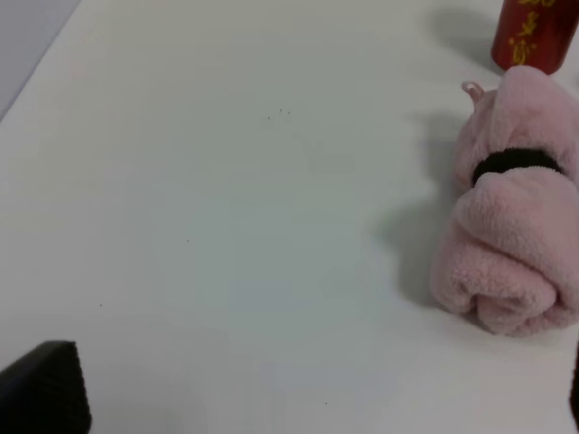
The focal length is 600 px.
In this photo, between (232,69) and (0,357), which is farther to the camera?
(232,69)

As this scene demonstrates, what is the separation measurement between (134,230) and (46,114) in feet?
0.533

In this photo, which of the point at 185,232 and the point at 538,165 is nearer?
the point at 538,165

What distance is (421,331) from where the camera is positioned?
0.387 m

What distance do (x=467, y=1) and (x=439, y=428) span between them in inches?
17.63

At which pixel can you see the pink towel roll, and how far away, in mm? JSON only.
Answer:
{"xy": [520, 211], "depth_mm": 330}

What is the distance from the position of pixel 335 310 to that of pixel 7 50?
384 mm

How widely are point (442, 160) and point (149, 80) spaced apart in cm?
27.5

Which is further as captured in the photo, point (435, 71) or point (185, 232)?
point (435, 71)

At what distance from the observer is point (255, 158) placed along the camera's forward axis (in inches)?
19.30

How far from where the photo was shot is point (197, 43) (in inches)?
23.20

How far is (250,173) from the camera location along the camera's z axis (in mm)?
480

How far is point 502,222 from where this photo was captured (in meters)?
0.330

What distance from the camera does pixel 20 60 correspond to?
0.561 m

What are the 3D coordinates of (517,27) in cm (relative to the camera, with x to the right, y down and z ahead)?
(19.1, -15.9, 50.6)

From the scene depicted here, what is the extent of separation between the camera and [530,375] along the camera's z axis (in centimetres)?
36.7

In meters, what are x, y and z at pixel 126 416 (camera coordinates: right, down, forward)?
(-0.096, 0.118, 0.359)

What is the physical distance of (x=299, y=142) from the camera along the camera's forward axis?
0.500 meters
